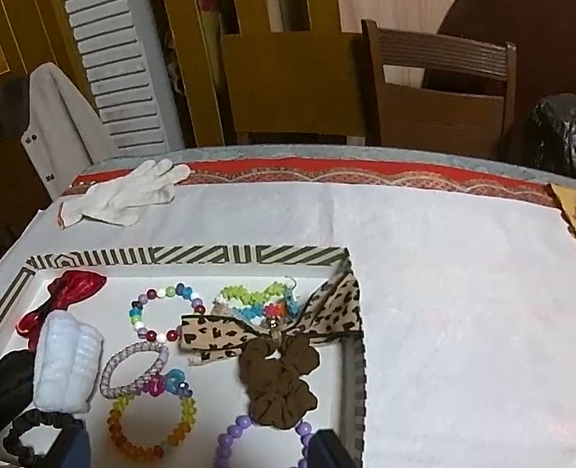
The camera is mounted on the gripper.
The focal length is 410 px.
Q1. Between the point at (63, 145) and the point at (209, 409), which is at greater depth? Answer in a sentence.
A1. Depth comparison of the point at (63, 145) and the point at (209, 409): the farther is the point at (63, 145).

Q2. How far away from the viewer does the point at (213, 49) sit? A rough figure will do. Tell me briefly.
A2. The point at (213, 49) is at a depth of 102 cm.

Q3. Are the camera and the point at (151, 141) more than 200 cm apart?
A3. No.

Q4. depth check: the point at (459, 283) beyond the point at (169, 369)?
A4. Yes.

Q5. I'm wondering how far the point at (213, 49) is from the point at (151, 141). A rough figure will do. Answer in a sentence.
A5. Taking depth into account, the point at (151, 141) and the point at (213, 49) are 33 cm apart.

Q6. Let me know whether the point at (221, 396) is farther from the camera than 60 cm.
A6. No.

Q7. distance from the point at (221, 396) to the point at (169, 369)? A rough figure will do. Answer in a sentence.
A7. Between the point at (221, 396) and the point at (169, 369), the distance is 5 cm.

